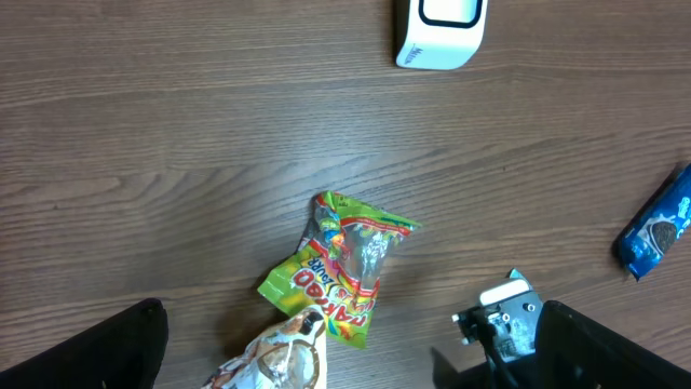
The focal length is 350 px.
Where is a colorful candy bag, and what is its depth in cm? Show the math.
Location: (327, 276)
Opposite edges: (317, 304), (363, 202)
Apparent size = sqrt((363 - 317)**2 + (304 - 202)**2) = 112 px
True size ~ 11.8 cm
Depth = focal length * true size / apparent size = 350 * 11.8 / 112 = 36.9 cm
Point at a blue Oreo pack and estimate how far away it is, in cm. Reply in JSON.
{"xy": [655, 231], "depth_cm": 46.7}
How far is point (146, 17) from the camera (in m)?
0.381
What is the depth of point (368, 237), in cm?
36.5
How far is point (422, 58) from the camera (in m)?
0.413
